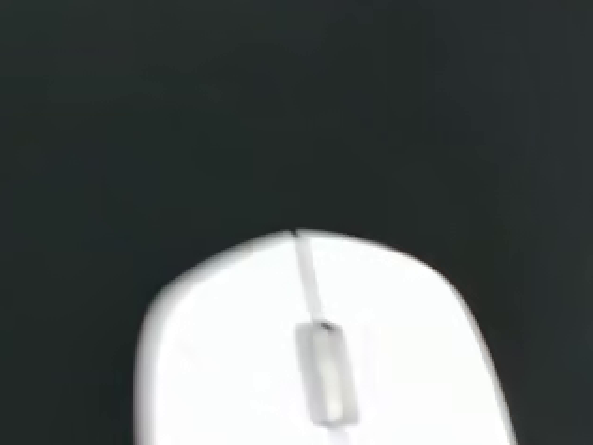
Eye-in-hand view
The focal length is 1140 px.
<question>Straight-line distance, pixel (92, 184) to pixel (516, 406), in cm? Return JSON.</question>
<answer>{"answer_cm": 8.7}</answer>
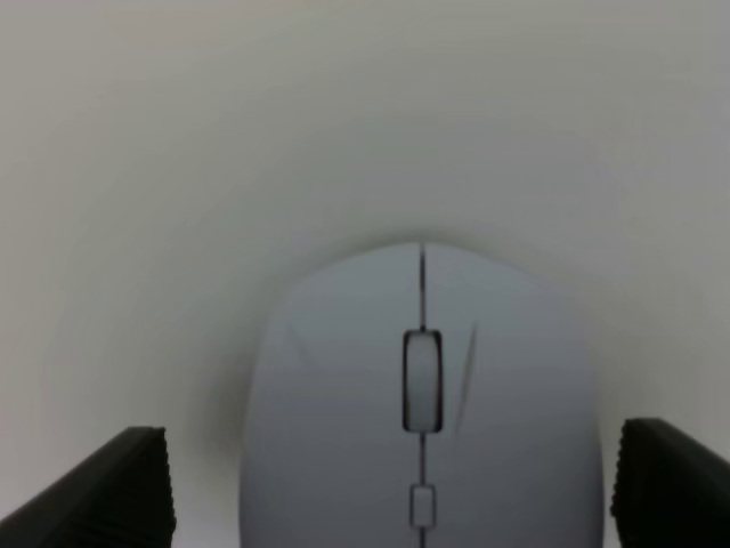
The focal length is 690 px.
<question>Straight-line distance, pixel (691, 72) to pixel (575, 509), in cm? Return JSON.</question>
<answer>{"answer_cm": 8.4}</answer>
